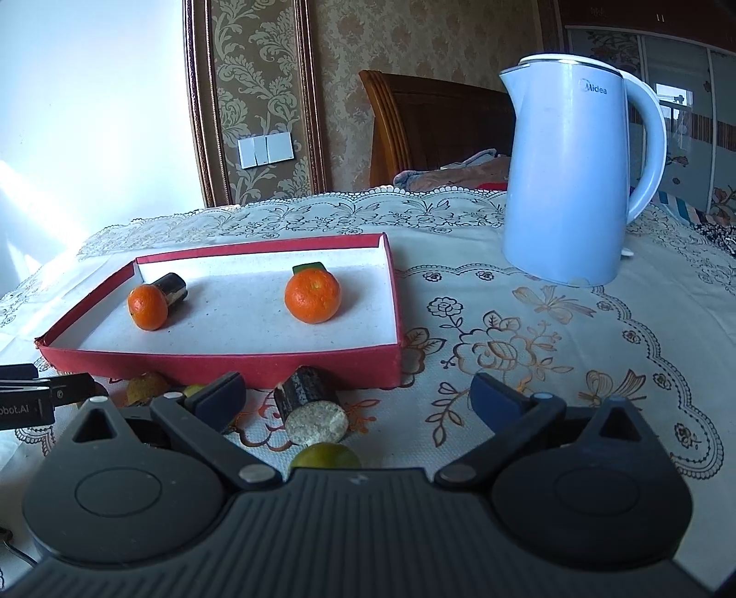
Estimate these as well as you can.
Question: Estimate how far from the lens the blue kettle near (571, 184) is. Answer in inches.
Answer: 10.6

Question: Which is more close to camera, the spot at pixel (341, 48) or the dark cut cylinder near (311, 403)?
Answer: dark cut cylinder near (311, 403)

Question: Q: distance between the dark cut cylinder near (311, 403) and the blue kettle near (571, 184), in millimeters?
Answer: 294

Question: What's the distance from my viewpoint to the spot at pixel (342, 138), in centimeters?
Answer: 115.5

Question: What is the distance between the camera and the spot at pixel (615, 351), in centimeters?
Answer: 20.2

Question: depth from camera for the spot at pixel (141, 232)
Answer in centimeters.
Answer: 61.5

